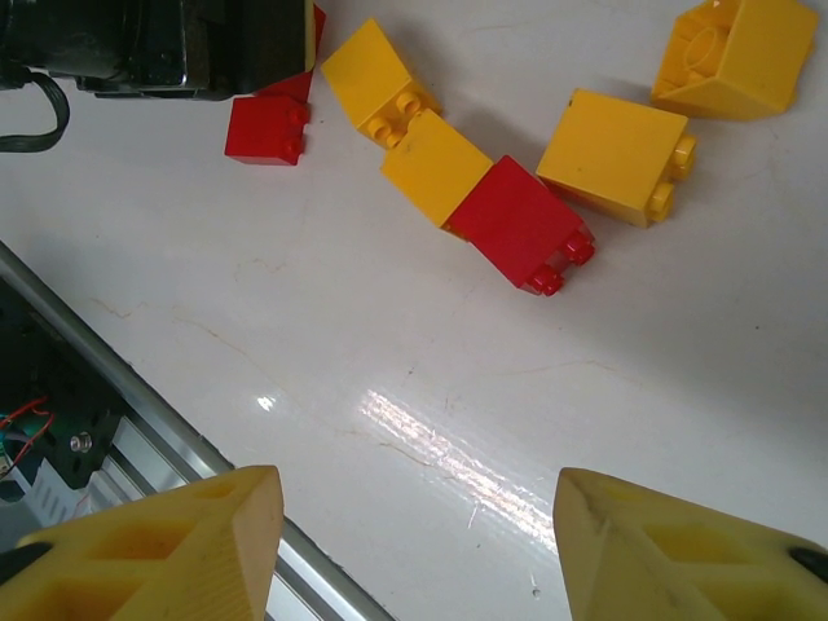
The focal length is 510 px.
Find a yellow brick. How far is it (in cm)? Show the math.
Pixel: (375, 87)
Edge pixels: (345, 110), (404, 65)
Size in the image = sqrt((404 - 345)^2 + (110 - 65)^2) = 74 px
Real size ≈ 3.1 cm
Distance from the camera = focal length * real size / size in the image = 510 * 3.1 / 74 = 21.4 cm
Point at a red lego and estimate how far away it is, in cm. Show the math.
Pixel: (524, 229)
Edge pixels: (475, 189), (567, 266)
Size in the image = sqrt((567 - 475)^2 + (266 - 189)^2) = 120 px
Real size ≈ 4.5 cm
Distance from the camera = focal length * real size / size in the image = 510 * 4.5 / 120 = 19.1 cm
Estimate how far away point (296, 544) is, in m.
0.253
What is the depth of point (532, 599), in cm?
19.9
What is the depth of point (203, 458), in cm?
28.7
